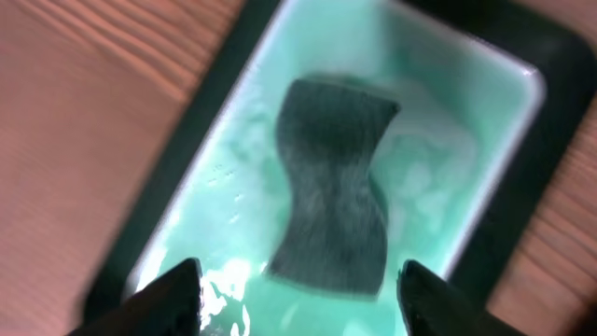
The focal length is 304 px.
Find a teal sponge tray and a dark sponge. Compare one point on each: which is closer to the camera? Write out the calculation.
Teal sponge tray: pixel (233, 140), depth ≈ 19.3 cm
Dark sponge: pixel (337, 210), depth ≈ 16.2 cm
Compare the depths: 16.2 < 19.3
Answer: dark sponge
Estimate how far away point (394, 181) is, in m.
0.19
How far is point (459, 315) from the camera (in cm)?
6.2
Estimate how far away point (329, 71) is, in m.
0.19
